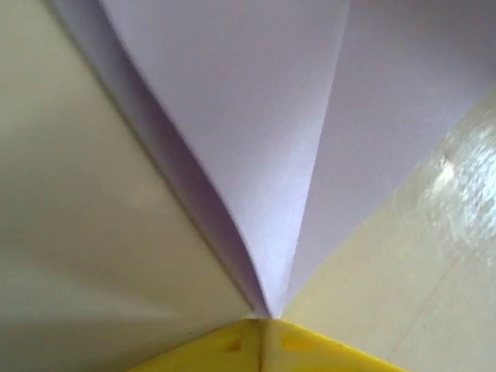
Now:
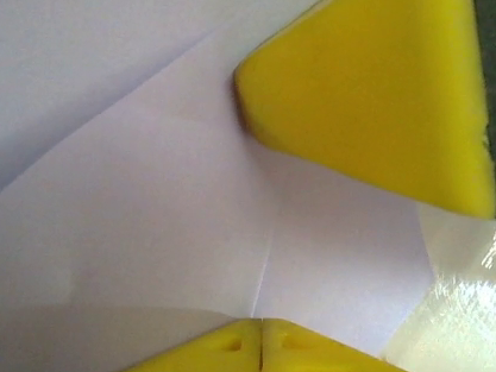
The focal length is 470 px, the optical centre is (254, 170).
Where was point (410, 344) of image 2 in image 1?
[475, 153]
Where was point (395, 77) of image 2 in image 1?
out of view
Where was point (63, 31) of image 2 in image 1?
out of view
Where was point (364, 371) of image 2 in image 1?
on the gripper
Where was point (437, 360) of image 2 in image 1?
out of view
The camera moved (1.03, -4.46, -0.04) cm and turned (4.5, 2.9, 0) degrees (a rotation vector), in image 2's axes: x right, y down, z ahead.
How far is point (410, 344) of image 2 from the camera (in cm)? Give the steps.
Same point in image 1: (475, 153)
Lens distortion: small
With the camera's turn undone = (475, 153) rotated by (-4.5, -2.9, 0) degrees = (447, 190)
Parallax in y = 190 - 344 = -154 px
Pixels from centre = 190 - 170 = 20 px
Depth = (focal length * move down - pixels from centre * move ahead) / parallax = (470 * (-4.46) - 20 * (-0.04)) / (-154) = (-2096.2 - (-0.8)) / (-154) = -2095.4 / (-154) = 13.6 cm
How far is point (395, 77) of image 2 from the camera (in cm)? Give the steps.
Same point in image 1: out of view, so can't triangulate
Depth by eye ≈ 5.7 cm
